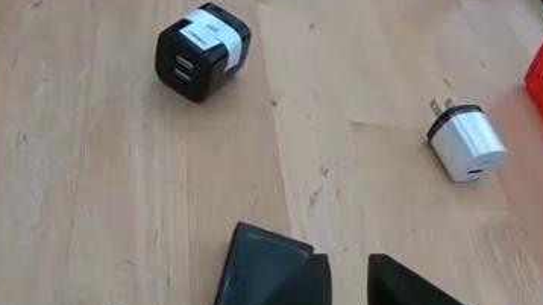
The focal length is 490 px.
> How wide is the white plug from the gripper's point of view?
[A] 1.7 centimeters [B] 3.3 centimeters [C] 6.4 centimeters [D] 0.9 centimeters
B
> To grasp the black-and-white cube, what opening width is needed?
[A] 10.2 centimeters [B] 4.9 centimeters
B
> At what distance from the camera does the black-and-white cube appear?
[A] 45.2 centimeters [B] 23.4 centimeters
B
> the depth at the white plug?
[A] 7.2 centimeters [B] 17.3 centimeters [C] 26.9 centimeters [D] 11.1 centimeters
C
